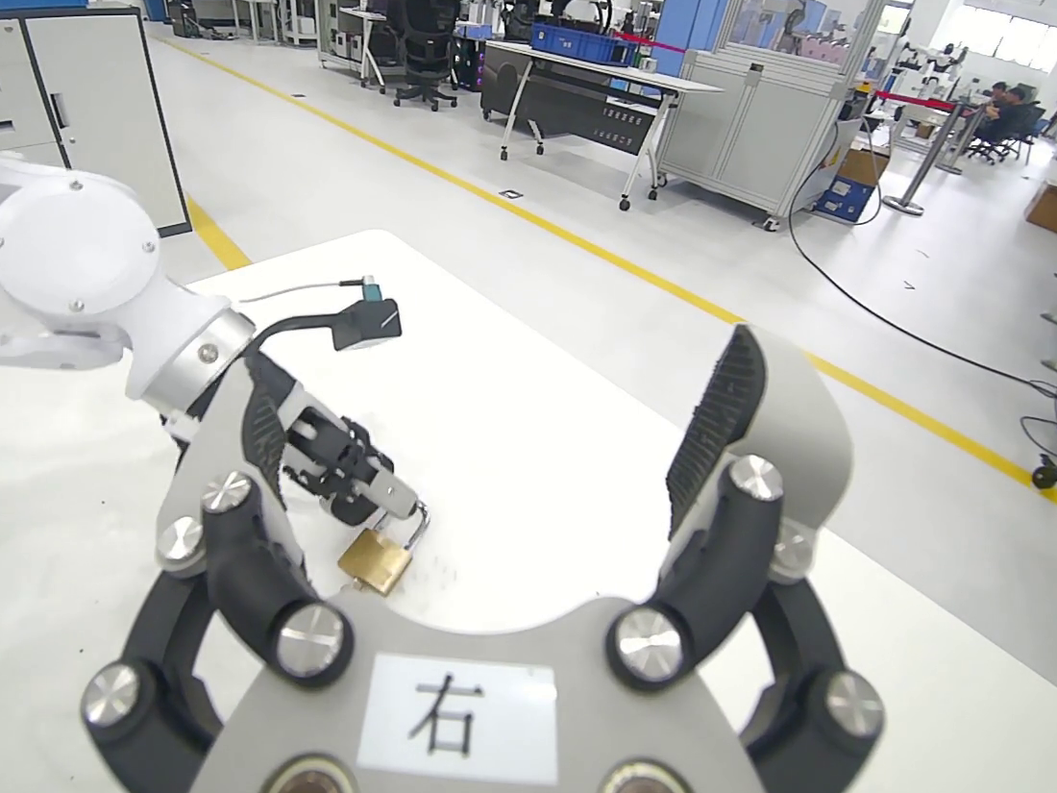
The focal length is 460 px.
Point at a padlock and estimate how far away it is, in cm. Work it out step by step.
Location: (373, 558)
Edge pixels: (369, 528), (411, 558)
Apparent size = √((411 - 369)² + (558 - 528)²) = 52 px
Physical size ≈ 4.1 cm
Depth = focal length × physical size / apparent size = 460 × 4.1 / 52 = 36.3 cm
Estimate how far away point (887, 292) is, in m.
2.259
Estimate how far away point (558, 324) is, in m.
1.814
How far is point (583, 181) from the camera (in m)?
3.146
